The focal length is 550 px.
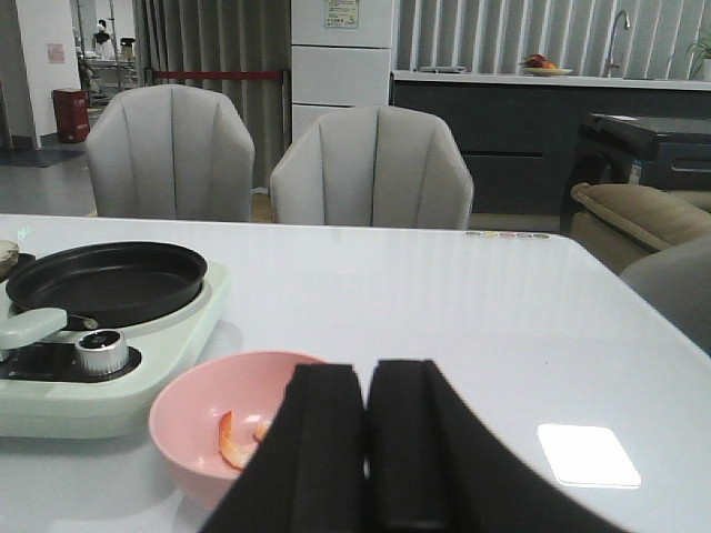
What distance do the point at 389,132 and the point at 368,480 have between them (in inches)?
52.19

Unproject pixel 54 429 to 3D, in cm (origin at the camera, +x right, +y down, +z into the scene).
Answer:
(-19.5, 11.5, 36.2)

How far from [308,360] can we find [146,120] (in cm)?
154.5

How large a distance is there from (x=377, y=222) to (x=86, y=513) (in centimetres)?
109.6

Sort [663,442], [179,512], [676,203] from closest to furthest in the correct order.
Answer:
1. [179,512]
2. [663,442]
3. [676,203]

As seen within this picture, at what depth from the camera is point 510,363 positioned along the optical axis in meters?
0.522

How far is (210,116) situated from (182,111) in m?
0.093

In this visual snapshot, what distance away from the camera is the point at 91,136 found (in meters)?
1.626

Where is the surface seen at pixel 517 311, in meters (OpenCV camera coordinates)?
(0.190, 0.067, 0.632)

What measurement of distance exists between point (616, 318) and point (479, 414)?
271mm

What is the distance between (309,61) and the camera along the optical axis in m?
3.220

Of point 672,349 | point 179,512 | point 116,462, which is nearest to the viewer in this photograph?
point 179,512

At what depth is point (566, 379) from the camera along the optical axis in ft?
1.641

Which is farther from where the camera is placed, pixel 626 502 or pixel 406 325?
pixel 406 325

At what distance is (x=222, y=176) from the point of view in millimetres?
1748

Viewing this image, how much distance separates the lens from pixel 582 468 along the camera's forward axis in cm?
39.2

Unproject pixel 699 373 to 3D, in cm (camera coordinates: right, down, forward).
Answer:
(32.6, 11.3, 51.8)

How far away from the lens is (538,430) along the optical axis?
0.430 metres

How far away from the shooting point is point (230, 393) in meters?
0.391

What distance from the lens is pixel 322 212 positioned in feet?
4.449

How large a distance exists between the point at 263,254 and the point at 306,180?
1.877ft

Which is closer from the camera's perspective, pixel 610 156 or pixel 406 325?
pixel 406 325
